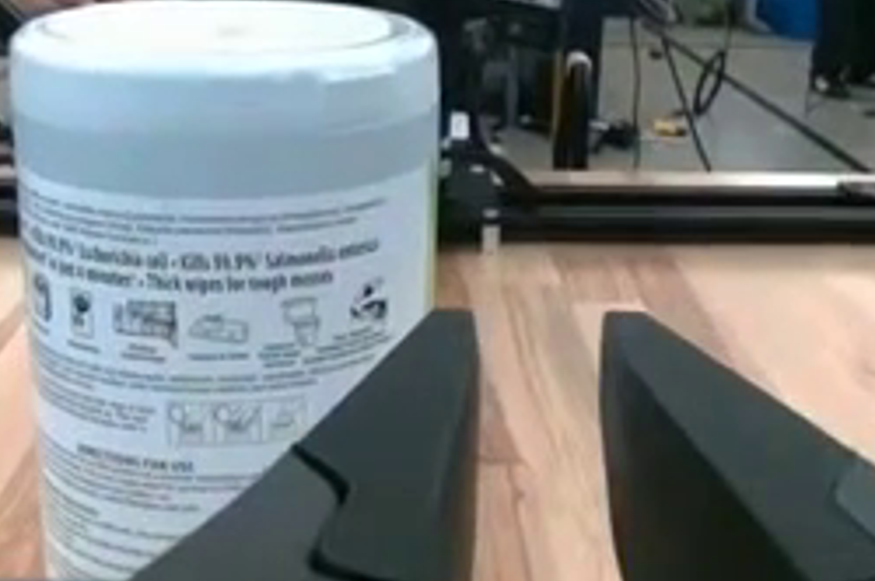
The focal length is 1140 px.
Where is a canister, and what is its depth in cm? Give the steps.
Position in the image: (229, 278)
Opposite edges: (24, 294), (433, 281)
Apparent size = √((433 − 24)² + (294 − 281)²) = 409 px
Physical size ≈ 9.2 cm
Depth = focal length × physical size / apparent size = 1140 × 9.2 / 409 = 25.6 cm
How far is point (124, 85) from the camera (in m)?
0.23
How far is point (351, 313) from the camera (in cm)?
24.6
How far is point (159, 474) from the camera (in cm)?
24.7
